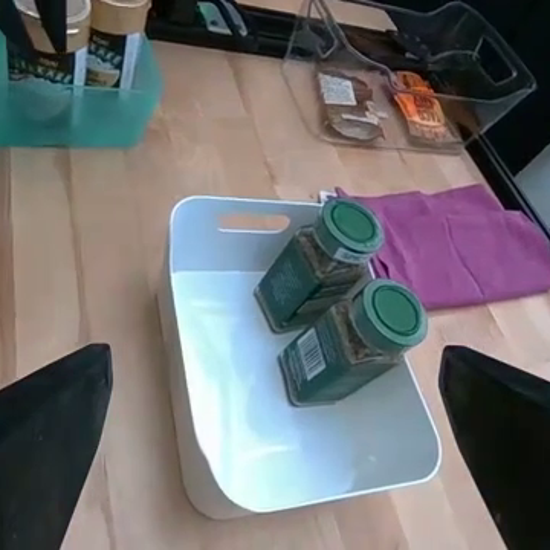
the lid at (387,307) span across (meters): 0.042
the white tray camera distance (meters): 0.329
